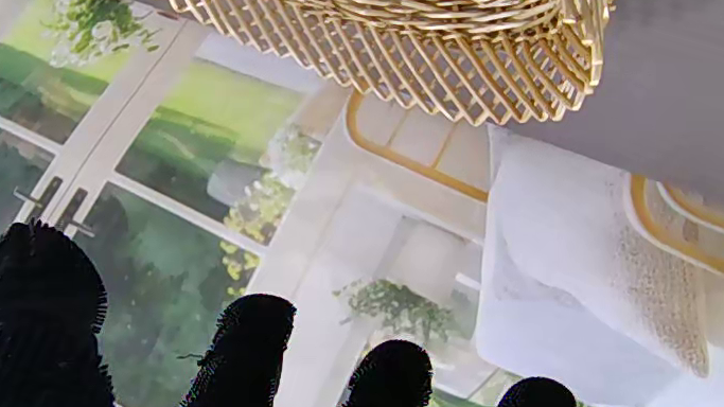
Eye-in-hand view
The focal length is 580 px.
the spot at column 216, row 148 distance from viewpoint - 24.8 inches
the spot at column 717, row 280 camera range - 20.5 inches
relative depth the spot at column 202, row 128 wrt the spot at column 627, row 382 - 4.6 inches
d(the spot at column 484, row 333, the spot at column 202, row 128) - 14.5 inches
